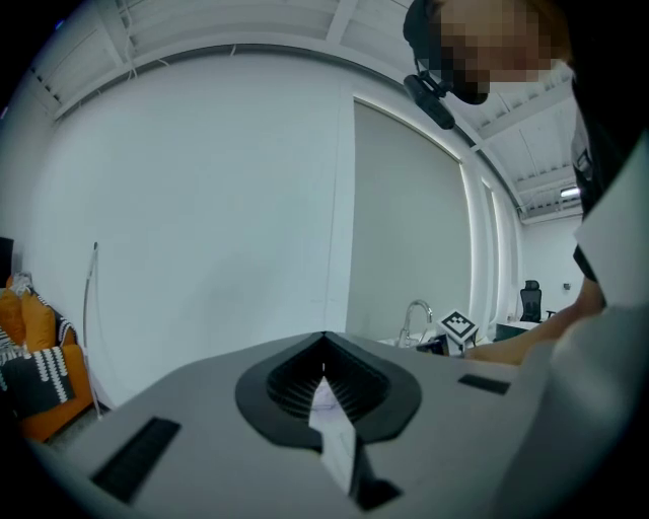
Please report the distance between the lens and the white wall @ <204, 204>. (Unit: mm) A rough figure will do.
473 mm.
Estimate how far from the lens pixel <437, 294> is. (Unit: mm) A rough figure will do.
1033 mm.
Based on this photo, what's the distance between pixel <371, 163> and the white wall @ <204, 204>, in mm? A rough figure will do.
979 mm.
